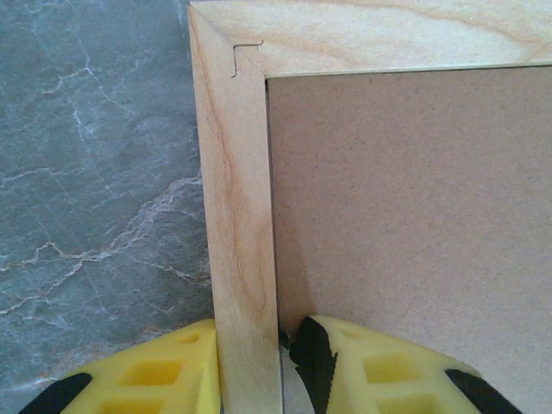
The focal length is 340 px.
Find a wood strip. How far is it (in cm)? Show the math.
Pixel: (230, 103)
Edges: (205, 212), (271, 206)
Span in the image = √((271 − 205)² + (212 − 206)²) = 66 px
Physical span ≈ 1.5 cm
Depth = focal length × physical span / span in the image = 340 × 1.5 / 66 = 7.7 cm
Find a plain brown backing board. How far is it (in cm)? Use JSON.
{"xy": [412, 177], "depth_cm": 8.6}
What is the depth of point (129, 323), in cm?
9.6
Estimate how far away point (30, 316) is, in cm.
9.3
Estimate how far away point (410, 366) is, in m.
0.066
